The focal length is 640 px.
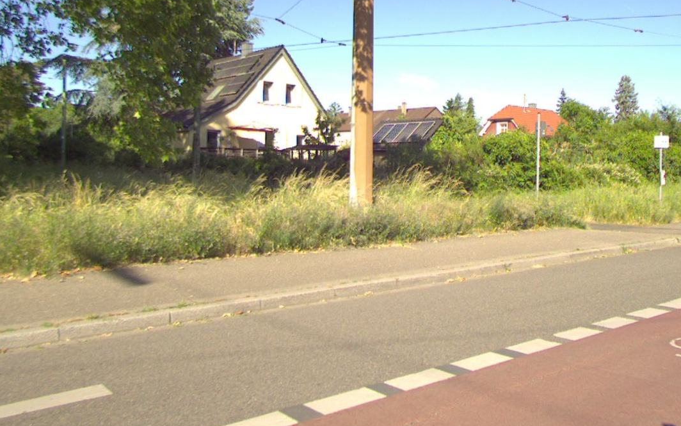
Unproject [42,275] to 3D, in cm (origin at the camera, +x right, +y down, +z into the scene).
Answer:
(-346, 68, 772)

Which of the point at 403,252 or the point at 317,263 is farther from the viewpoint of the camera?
the point at 403,252

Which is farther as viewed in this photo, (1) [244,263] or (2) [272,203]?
(2) [272,203]

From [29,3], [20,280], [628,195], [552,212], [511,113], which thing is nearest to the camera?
[20,280]

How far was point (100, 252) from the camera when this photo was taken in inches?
328

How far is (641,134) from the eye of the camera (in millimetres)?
26730

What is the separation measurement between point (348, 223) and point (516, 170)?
1244 centimetres

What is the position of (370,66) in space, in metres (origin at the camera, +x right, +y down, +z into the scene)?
(0.62, -2.81, 12.50)

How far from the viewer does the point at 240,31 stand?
46.7 meters

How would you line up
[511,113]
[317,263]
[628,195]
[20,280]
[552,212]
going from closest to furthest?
1. [20,280]
2. [317,263]
3. [552,212]
4. [628,195]
5. [511,113]

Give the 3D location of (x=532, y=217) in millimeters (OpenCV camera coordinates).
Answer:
(4185, 93, 13595)

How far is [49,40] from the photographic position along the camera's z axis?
15.8 metres

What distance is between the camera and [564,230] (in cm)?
1332

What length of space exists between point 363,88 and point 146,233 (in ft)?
18.6

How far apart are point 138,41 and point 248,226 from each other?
4943 millimetres

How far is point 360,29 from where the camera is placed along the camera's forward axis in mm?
12442

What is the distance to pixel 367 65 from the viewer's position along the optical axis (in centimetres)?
1250

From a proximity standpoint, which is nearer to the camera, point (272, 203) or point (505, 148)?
point (272, 203)

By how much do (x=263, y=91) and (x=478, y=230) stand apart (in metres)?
28.1

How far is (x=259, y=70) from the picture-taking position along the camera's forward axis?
3818cm

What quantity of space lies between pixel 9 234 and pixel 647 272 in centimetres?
843

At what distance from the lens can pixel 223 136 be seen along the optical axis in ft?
115

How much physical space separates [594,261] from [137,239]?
688cm
